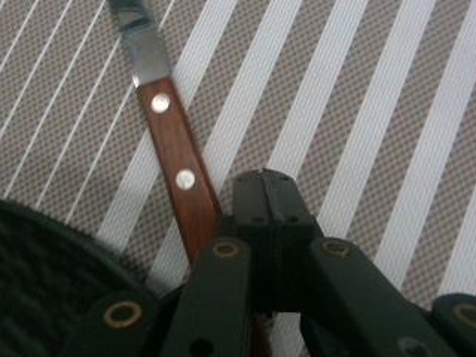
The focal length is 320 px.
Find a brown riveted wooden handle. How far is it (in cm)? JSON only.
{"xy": [194, 201], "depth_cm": 10.2}
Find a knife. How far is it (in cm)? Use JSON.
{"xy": [188, 182], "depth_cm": 10.6}
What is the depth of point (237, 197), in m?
0.086
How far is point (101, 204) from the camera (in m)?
0.114
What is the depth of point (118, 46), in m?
0.122
